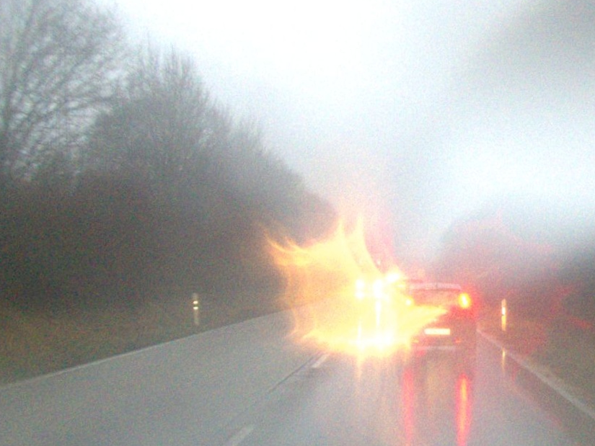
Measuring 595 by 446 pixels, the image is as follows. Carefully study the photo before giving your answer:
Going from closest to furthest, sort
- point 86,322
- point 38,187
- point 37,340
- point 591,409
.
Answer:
point 591,409, point 37,340, point 86,322, point 38,187

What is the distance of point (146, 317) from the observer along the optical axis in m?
40.3

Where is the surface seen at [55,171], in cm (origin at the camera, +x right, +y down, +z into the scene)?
(-704, -141, 3560)

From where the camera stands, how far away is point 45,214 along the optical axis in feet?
110

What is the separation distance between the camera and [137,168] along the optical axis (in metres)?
48.1

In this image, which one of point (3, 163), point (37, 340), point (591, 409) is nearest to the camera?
point (591, 409)

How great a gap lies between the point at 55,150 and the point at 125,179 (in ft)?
19.3

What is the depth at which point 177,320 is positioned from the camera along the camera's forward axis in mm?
43406

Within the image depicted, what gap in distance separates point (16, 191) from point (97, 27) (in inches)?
256

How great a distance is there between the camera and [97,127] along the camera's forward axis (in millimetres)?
37280

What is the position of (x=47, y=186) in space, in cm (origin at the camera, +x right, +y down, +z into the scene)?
(-736, -101, 3602)

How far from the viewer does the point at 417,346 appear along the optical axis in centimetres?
2309

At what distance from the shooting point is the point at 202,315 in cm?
3490

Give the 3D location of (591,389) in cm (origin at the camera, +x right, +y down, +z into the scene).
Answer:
(410, 222, 1592)

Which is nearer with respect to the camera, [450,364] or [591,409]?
[591,409]

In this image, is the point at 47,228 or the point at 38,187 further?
the point at 38,187

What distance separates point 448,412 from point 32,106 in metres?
17.5

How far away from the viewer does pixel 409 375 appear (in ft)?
75.6

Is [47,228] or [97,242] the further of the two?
[97,242]

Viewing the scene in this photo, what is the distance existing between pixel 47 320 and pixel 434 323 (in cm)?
1179

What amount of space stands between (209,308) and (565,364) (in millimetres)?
16656

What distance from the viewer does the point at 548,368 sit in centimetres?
1989

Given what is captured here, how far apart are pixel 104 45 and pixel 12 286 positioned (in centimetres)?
823
